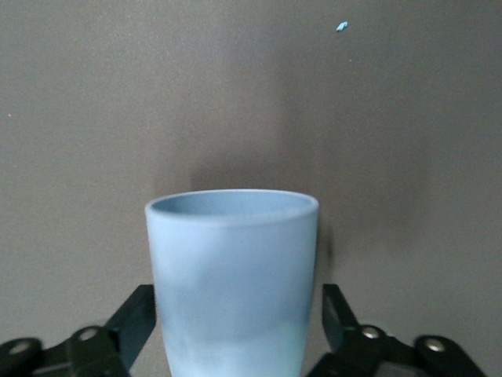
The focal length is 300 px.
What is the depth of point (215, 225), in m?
0.112
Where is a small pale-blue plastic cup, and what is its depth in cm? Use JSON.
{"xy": [232, 251], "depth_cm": 11.3}
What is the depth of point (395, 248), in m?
0.184
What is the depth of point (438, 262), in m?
0.184
